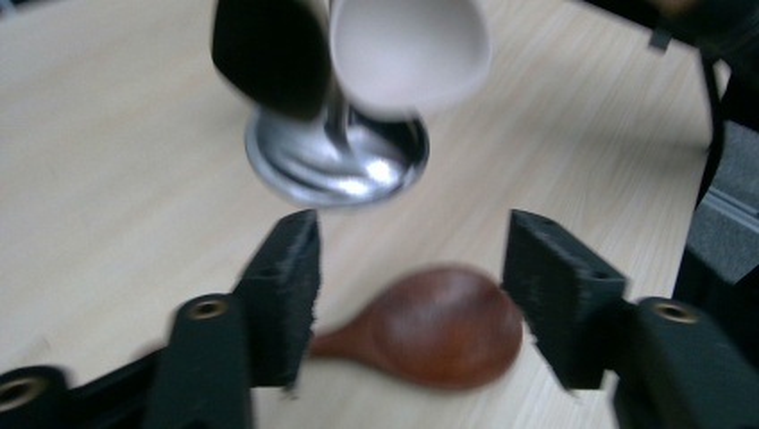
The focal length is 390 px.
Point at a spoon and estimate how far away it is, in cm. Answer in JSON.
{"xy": [435, 333], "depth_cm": 23.5}
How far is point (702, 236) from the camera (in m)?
1.129
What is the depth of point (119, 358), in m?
0.210
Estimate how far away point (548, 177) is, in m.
0.329
